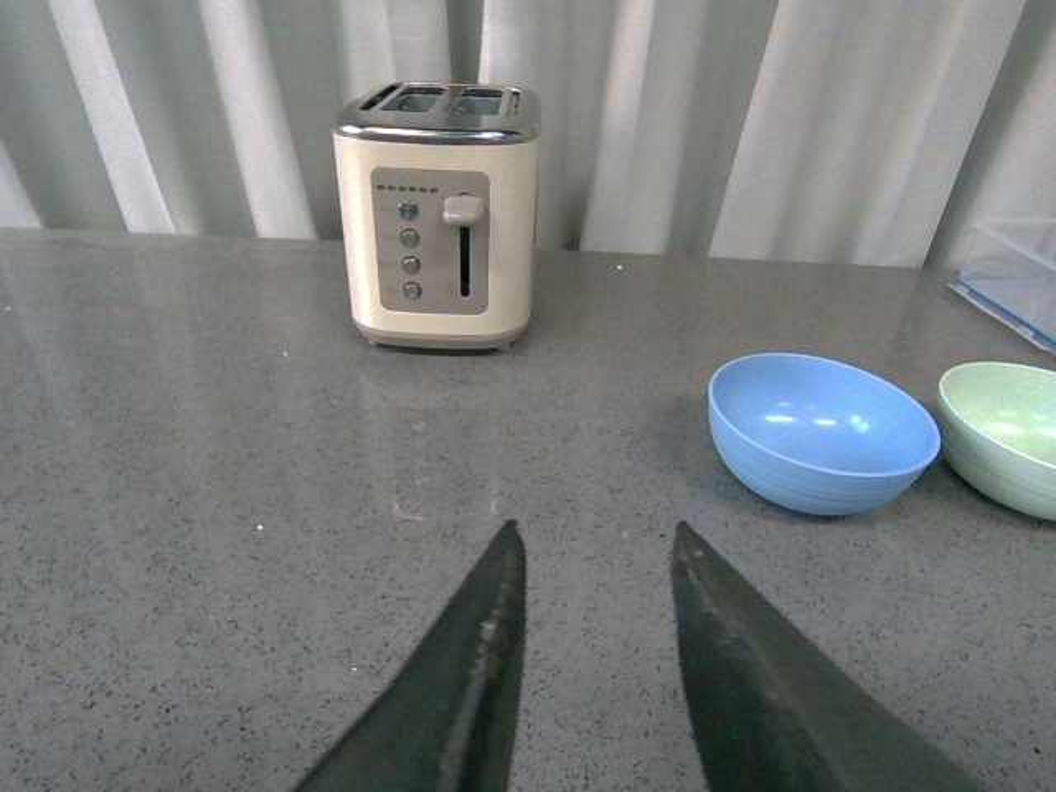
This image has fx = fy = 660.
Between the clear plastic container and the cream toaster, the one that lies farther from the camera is the clear plastic container.
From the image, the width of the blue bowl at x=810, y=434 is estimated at 12.5 cm.
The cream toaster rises 18.4 cm from the work surface.
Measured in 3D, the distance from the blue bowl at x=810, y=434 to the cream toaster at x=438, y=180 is 30.9 cm.
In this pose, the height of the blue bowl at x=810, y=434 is 5.6 cm.
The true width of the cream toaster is 14.0 cm.
